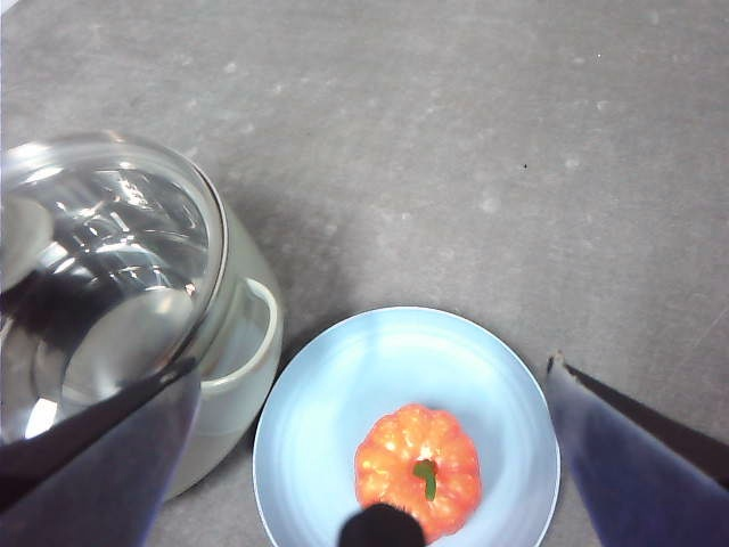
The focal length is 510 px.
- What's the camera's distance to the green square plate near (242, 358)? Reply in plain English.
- I can't tell, because I don't see any green square plate.
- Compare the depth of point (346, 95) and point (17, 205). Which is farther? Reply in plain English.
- That would be point (346, 95).
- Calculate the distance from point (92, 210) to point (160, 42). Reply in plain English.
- approx 38 cm
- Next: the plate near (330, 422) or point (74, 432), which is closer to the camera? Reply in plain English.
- Point (74, 432).
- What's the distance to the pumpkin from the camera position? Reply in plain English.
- I'd estimate 29 cm.
